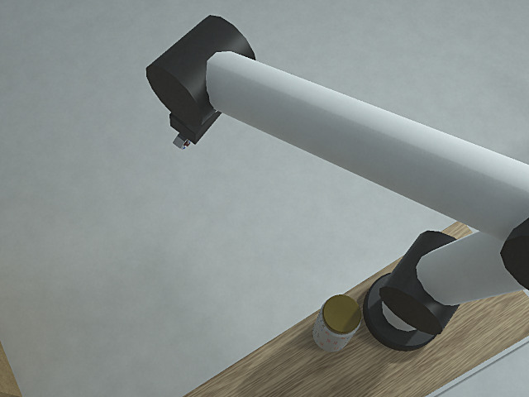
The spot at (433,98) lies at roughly 7.1 feet from the camera.
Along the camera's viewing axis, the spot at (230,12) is 7.7 feet out.
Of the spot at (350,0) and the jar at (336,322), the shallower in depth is the jar at (336,322).
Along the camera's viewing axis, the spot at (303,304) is 5.8 feet out.
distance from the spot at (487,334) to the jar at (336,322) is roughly 1.1 feet
